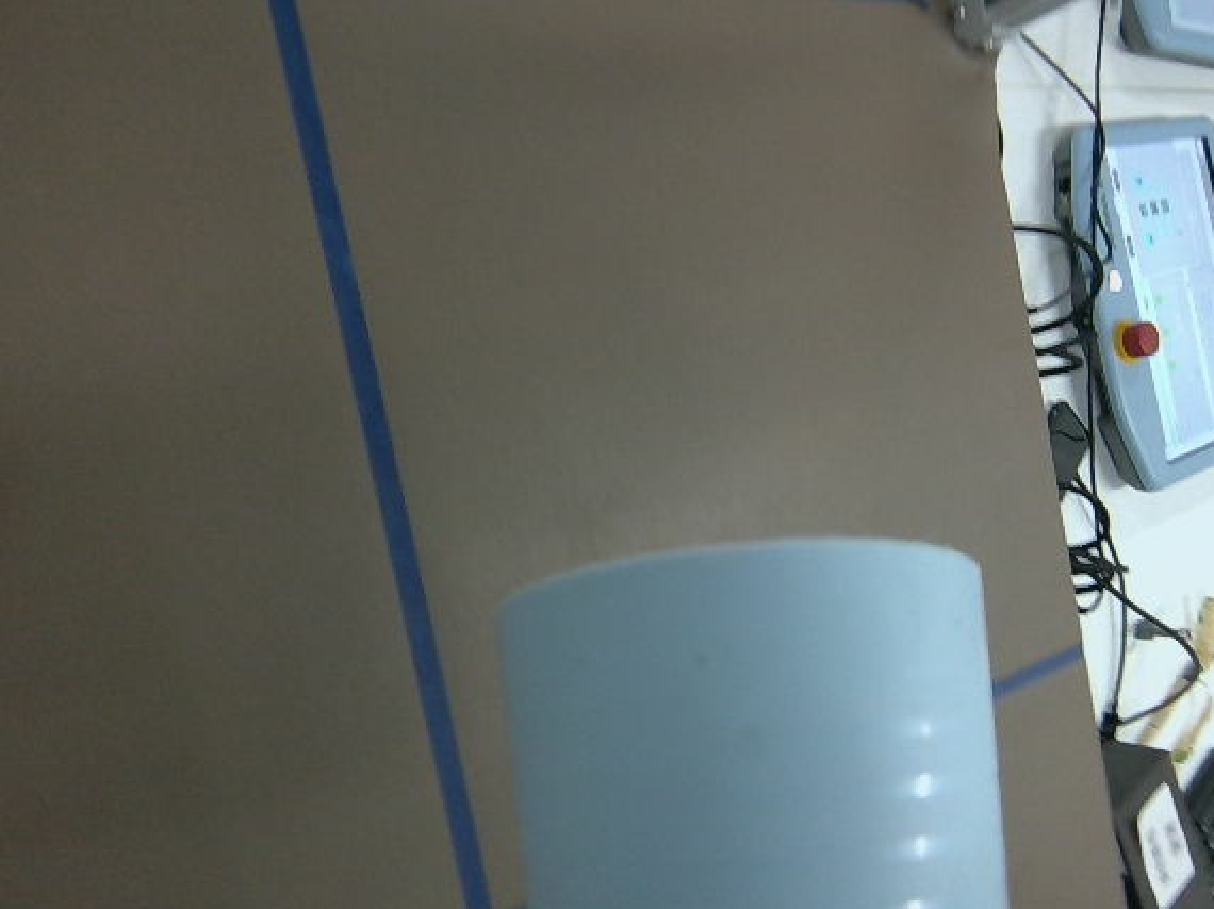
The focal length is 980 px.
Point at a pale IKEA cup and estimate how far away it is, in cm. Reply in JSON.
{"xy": [755, 724], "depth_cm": 11.2}
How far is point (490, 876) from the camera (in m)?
0.388
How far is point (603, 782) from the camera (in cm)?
11.7
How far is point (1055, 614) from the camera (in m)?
0.594
